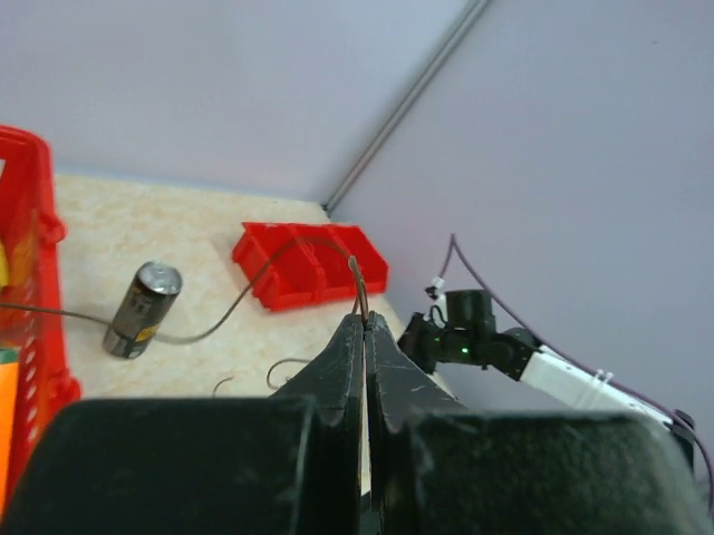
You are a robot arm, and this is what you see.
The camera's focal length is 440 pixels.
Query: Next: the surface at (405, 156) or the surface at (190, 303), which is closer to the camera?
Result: The surface at (190, 303), I think.
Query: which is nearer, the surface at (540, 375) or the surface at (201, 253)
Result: The surface at (540, 375).
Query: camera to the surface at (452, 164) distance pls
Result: The depth is 106.1 centimetres.
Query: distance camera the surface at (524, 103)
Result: Estimated at 94.6 centimetres.
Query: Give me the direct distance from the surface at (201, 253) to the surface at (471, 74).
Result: Just about 73.5 centimetres.
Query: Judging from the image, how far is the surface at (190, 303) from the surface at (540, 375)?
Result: Best guess: 55.9 centimetres.
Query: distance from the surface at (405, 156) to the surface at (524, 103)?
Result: The distance is about 32.1 centimetres.
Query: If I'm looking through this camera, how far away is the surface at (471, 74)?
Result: Maybe 102.1 centimetres.
